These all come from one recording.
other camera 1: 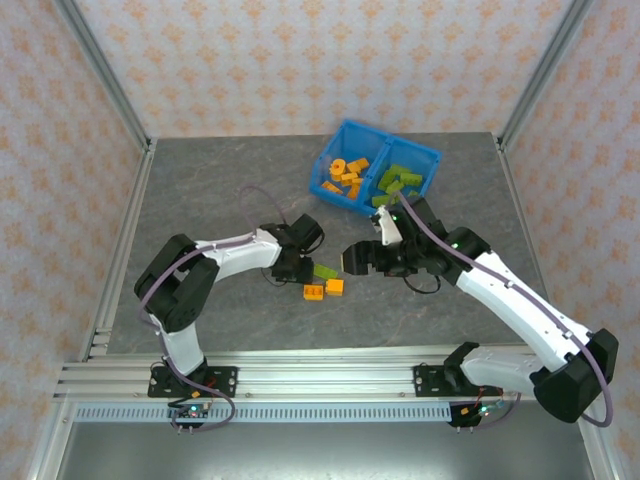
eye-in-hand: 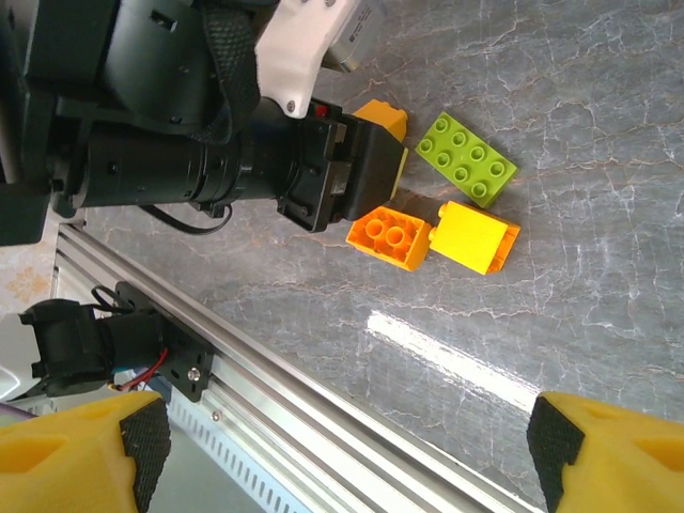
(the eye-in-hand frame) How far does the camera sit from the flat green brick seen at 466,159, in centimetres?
26.7 centimetres, roughly.
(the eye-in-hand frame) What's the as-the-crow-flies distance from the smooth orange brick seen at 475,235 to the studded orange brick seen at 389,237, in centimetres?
It comes to 5.8 centimetres.
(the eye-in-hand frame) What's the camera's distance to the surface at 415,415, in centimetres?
That's 30.3 centimetres.
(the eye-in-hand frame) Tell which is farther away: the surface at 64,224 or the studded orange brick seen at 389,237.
The farther one is the surface at 64,224.
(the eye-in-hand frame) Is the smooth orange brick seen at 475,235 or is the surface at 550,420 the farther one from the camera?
Looks like the smooth orange brick seen at 475,235.
